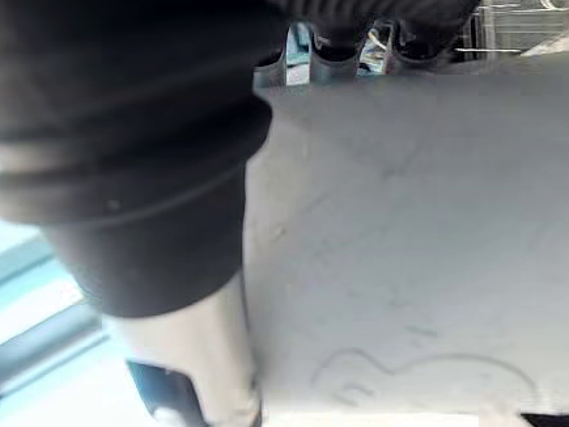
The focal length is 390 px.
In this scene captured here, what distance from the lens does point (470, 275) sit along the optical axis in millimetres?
75

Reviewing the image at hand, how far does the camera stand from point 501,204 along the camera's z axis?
7.6cm

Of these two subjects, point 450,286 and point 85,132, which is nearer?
point 85,132

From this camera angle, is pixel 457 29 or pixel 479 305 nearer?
pixel 479 305

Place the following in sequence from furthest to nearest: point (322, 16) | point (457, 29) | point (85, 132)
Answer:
point (457, 29) > point (322, 16) > point (85, 132)

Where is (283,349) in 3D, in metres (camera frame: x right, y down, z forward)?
(0.000, 0.028, 0.082)

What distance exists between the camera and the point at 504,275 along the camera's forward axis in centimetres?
7.5

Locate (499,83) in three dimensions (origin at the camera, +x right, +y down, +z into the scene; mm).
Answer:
(45, -27, 87)

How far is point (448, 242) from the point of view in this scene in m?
0.08

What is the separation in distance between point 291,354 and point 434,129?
55 millimetres

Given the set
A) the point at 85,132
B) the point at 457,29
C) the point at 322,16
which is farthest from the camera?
the point at 457,29

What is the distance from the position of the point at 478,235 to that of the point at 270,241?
39mm

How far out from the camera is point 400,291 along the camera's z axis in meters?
0.08

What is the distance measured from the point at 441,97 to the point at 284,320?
0.188ft

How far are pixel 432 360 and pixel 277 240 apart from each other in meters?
0.04

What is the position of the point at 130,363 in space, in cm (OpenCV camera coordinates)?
(-2.8, 2.7, 7.0)

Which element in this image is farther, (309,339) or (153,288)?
(309,339)

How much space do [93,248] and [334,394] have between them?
0.06 meters

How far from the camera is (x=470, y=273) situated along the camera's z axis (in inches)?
2.97

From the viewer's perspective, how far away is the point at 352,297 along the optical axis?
0.08 metres

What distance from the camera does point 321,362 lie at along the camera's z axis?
0.08 meters

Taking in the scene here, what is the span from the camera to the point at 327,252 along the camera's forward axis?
0.08 m
